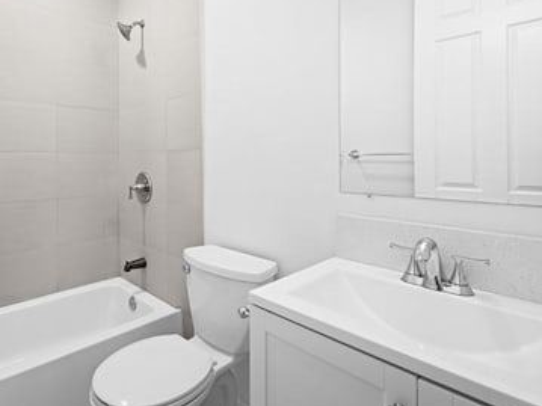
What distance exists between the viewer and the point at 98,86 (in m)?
2.08

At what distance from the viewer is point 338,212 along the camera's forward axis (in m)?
1.35

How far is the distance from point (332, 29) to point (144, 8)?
4.17 feet

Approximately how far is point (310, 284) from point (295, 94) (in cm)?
70

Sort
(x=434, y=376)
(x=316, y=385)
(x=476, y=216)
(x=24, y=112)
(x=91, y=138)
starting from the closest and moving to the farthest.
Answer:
1. (x=434, y=376)
2. (x=316, y=385)
3. (x=476, y=216)
4. (x=24, y=112)
5. (x=91, y=138)

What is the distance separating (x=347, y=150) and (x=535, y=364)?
2.26 feet

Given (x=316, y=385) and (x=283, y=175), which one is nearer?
(x=316, y=385)

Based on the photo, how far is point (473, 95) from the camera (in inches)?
42.8

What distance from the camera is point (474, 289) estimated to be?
1120 mm

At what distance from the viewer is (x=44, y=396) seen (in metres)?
1.42

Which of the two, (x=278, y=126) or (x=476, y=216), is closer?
(x=476, y=216)

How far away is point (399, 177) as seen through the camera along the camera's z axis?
1240 millimetres

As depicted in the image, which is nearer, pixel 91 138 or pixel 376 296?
pixel 376 296

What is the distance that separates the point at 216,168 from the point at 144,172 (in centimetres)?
60

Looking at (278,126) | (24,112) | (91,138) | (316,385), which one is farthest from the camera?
(91,138)

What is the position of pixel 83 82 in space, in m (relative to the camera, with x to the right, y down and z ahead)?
(-1.15, -0.74, 1.99)

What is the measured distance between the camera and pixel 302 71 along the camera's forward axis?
4.52 feet

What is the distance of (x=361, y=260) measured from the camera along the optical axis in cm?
130

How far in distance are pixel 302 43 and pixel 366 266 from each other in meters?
0.81

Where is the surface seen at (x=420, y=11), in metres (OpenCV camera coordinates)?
(0.43, -0.58, 1.15)

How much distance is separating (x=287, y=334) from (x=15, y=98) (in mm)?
1792

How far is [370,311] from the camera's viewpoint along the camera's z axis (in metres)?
1.17

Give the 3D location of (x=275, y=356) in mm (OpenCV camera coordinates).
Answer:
(-5, 388, 1027)
